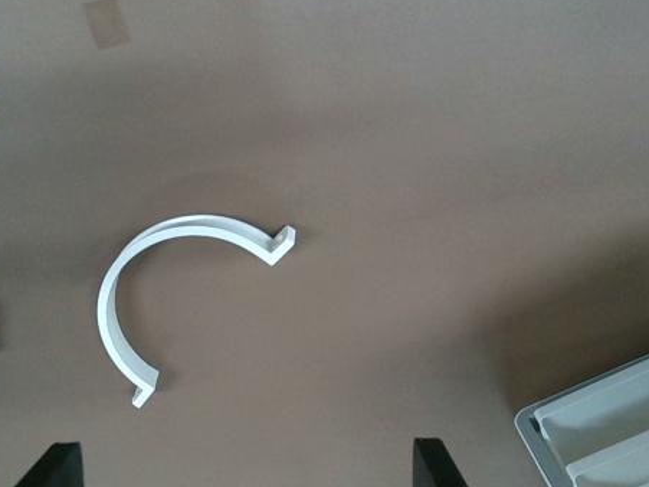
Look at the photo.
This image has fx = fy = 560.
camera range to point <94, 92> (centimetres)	37
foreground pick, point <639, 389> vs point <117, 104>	point <117, 104>
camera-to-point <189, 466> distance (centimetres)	51
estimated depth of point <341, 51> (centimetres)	38
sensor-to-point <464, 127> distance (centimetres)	41
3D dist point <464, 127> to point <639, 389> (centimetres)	28
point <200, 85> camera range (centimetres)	38
